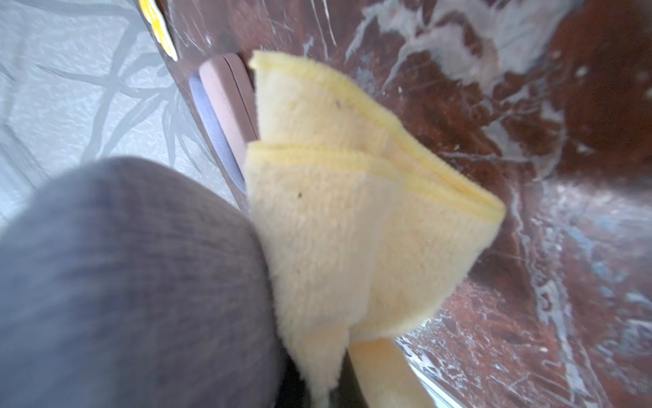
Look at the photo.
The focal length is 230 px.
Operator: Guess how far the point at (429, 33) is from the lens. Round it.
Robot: 9 centimeters
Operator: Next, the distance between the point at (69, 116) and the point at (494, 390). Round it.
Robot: 82 centimeters
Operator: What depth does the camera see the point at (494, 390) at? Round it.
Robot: 16 centimeters
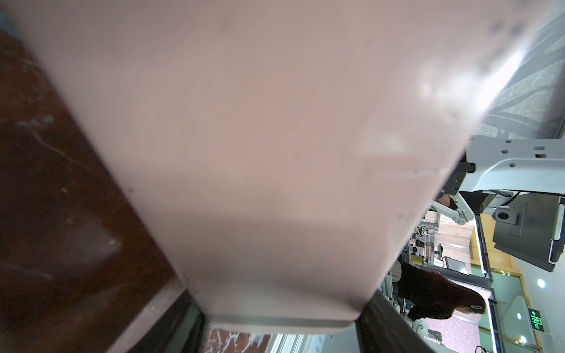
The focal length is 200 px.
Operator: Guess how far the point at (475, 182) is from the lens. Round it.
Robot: 27 centimeters
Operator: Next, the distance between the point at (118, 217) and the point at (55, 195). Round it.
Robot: 2 centimeters
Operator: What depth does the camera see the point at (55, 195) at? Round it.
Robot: 7 centimeters
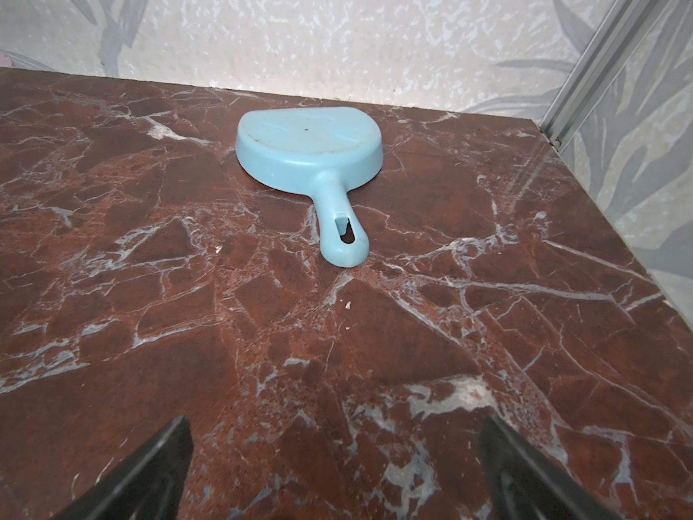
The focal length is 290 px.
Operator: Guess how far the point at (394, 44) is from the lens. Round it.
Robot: 36 centimeters
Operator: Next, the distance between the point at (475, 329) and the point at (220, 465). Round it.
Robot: 17 centimeters
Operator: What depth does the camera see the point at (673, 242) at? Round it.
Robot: 30 centimeters
